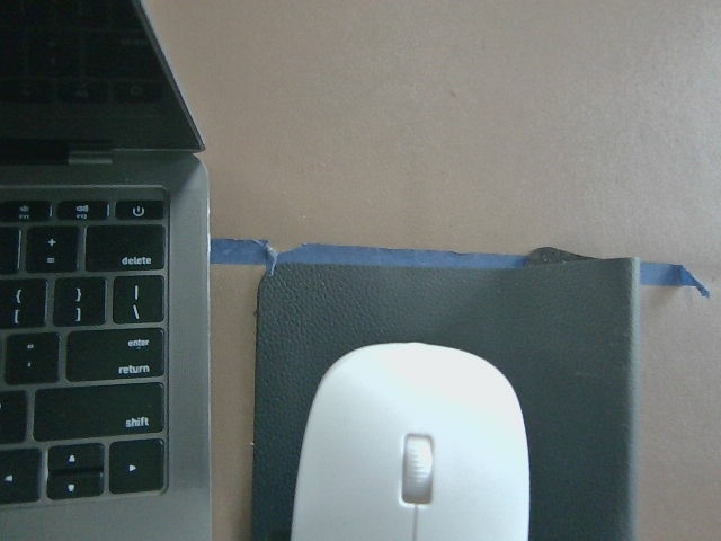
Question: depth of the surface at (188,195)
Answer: Looks like 7.7 inches.

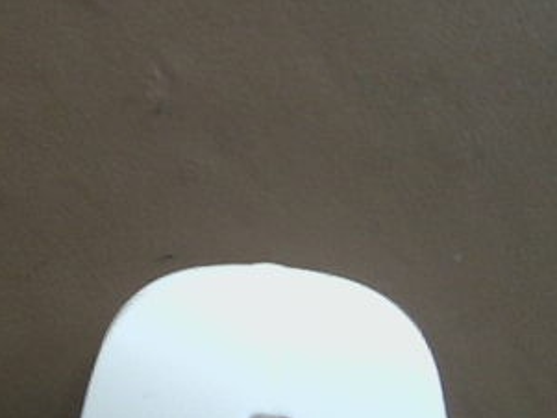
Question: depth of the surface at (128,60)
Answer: Looks like 5.5 inches.

